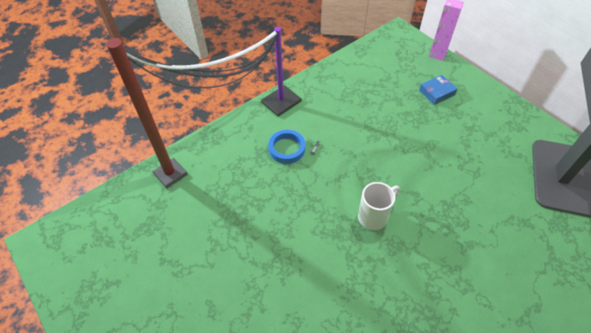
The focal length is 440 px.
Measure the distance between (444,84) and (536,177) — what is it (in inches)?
14.61

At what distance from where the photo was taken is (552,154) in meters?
1.175

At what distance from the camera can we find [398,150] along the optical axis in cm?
120.1

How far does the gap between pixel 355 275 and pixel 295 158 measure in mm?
348

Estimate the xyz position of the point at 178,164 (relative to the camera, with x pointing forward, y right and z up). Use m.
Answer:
(1.162, -0.311, 0.004)

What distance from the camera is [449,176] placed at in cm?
115.0

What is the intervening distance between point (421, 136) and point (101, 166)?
1522 mm

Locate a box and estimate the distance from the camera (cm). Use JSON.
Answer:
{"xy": [438, 89], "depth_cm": 129.5}

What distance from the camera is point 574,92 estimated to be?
1.355 m

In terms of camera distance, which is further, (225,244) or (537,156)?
(537,156)

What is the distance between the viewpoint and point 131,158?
2089 millimetres

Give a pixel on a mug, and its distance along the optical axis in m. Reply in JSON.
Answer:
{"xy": [378, 200], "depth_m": 1.080}

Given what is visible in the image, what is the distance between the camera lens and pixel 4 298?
5.580ft

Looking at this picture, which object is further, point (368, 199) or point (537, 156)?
point (537, 156)

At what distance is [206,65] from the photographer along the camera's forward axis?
1.001 meters

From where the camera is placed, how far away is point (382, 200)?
1071 mm

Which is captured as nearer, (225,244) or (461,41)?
(225,244)

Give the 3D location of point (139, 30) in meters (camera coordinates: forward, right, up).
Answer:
(2.646, -0.944, 0.821)

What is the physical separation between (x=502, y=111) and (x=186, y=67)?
90.5 cm
